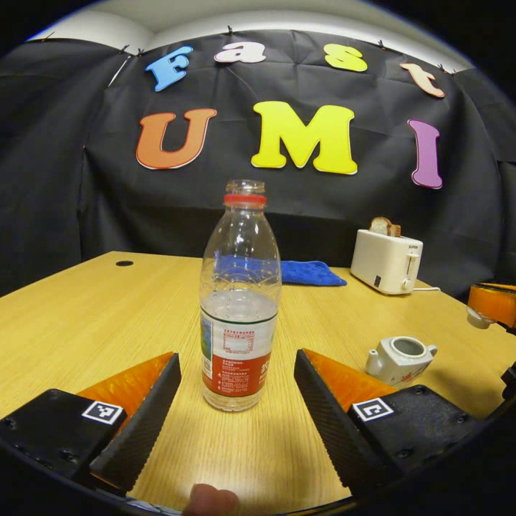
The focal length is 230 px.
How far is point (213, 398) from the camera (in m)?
0.164
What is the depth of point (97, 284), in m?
0.431
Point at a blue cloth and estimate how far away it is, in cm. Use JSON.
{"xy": [303, 273], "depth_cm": 54.7}
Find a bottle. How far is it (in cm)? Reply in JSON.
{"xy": [239, 273], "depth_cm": 13.5}
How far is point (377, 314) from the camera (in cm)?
36.6
